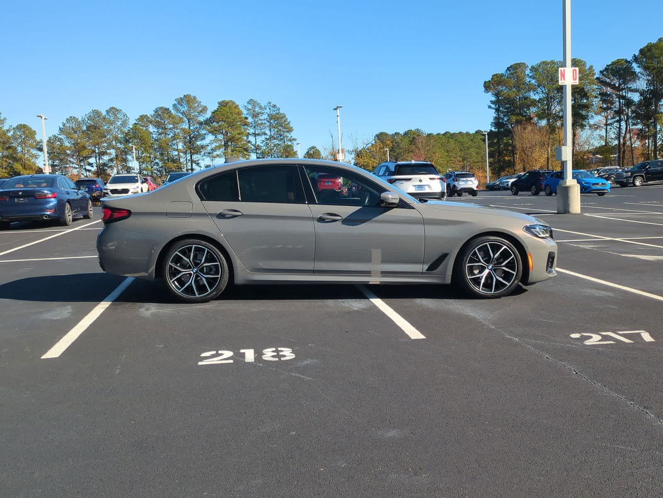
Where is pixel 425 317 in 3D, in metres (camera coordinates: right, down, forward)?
(0.92, 0.67, 5.96)

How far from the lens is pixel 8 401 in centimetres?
399

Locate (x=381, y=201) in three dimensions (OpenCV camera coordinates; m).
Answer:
(0.54, -0.51, 6.54)

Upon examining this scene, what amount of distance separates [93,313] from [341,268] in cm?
267

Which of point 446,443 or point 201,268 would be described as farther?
point 201,268

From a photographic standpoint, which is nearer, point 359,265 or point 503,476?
point 503,476

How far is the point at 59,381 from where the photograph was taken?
4348mm

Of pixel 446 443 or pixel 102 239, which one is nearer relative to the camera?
pixel 446 443

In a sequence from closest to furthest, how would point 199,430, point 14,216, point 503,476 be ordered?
1. point 503,476
2. point 199,430
3. point 14,216

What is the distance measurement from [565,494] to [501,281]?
162 inches

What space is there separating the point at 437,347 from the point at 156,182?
73.1 m

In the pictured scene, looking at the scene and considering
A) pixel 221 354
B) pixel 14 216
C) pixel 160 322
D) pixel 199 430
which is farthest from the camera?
pixel 14 216

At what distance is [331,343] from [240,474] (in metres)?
2.21

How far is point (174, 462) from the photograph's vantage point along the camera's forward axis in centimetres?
310

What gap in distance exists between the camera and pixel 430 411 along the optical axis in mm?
3666

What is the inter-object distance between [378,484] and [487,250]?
4.26 meters

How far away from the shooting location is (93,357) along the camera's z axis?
4879 millimetres

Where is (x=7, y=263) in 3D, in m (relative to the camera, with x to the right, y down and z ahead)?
(-5.47, 0.24, 10.23)

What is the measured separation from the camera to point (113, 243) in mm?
6582

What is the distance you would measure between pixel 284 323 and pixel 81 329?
1923 mm

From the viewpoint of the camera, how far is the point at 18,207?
16500mm

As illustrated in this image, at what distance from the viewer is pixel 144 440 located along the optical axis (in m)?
3.36

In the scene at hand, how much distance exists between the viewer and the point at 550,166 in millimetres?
75875
